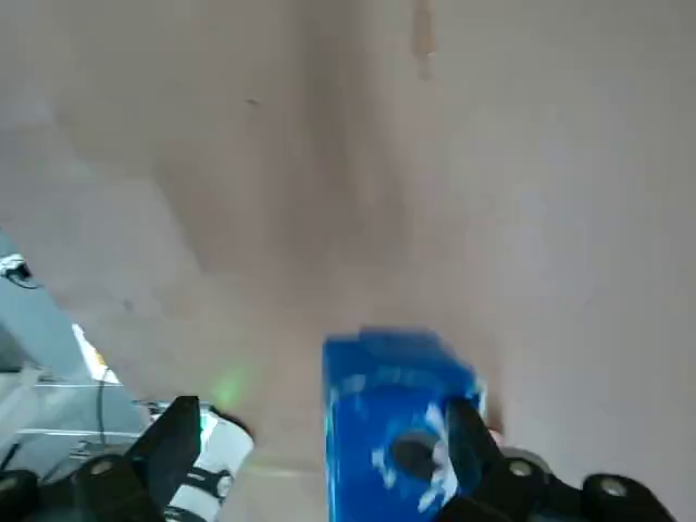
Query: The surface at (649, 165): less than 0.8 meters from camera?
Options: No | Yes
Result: Yes
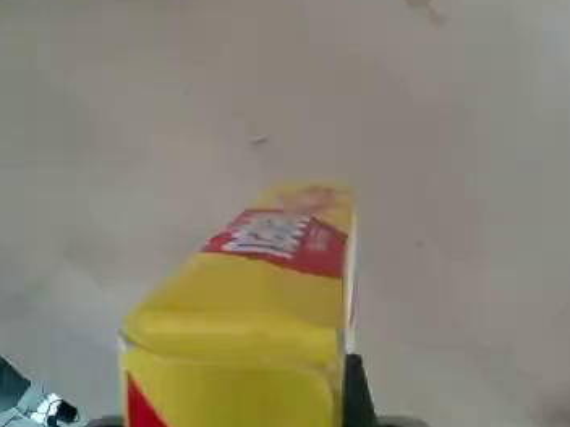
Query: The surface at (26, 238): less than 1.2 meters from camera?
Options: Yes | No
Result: Yes
